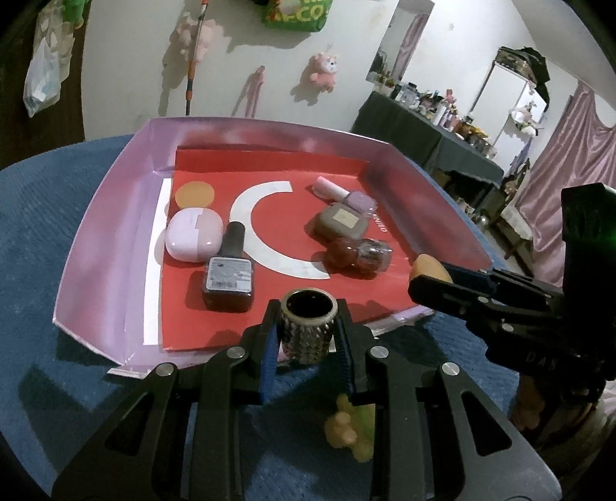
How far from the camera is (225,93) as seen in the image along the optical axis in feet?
3.56

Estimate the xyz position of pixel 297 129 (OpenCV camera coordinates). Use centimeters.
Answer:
(-0.8, -13.9, 25.8)

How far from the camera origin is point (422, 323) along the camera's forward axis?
196mm

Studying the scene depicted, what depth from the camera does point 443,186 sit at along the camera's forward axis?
1.92 metres

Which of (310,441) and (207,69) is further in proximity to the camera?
(207,69)

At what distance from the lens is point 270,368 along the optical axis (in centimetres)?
7.7

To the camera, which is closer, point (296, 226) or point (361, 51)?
point (296, 226)

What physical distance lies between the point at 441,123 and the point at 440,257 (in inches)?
66.37

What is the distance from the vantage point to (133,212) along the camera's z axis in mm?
176

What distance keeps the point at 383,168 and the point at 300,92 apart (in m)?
1.25

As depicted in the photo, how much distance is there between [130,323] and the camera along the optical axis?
0.12 meters

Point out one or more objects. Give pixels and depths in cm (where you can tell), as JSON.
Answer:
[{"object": "wall", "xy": [127, 58]}, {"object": "pink plush toy", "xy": [324, 68], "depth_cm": 106.9}]

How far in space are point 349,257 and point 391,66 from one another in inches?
68.23

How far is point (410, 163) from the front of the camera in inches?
10.85

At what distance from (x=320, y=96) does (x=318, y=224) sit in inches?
56.08

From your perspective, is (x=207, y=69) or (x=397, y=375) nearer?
(x=397, y=375)

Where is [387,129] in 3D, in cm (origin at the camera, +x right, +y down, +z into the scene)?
(51.6, -73.3, 130.2)

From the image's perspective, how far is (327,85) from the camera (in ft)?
3.83
